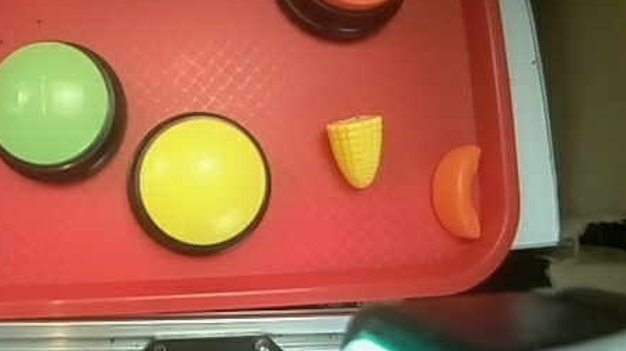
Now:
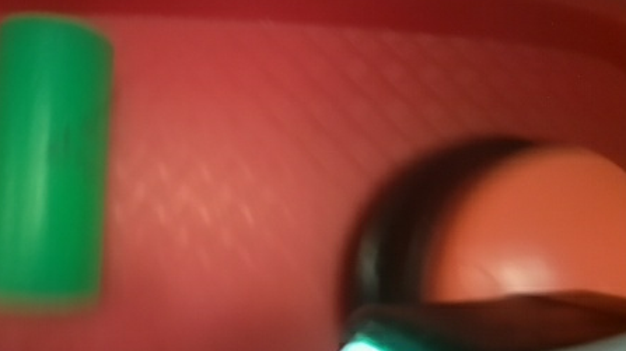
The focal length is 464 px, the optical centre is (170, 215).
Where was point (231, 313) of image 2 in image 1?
[235, 1]
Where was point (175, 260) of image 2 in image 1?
out of view
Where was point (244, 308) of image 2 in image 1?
out of view
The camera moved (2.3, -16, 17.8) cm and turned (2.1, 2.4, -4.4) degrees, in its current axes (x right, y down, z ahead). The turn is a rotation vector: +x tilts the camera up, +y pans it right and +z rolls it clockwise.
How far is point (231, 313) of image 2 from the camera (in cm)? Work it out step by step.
In image 1: (235, 1)
Lens distortion: small
Corrected for the turn = (235, 1) rotated by (-2.1, -2.4, 4.4) degrees = (230, 27)
Parallax in y = 27 - 313 = -286 px
Pixels from centre = 27 - 215 = -188 px
Depth = (focal length * move down - pixels from centre * move ahead) / parallax = (464 * (-16) - (-188) * 17.8) / (-286) = (-7424 - (-3346.4)) / (-286) = -4077.6 / (-286) = 14.3 cm
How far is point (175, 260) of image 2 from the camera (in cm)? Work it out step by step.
In image 1: out of view, so can't triangulate
Depth: about 13.9 cm
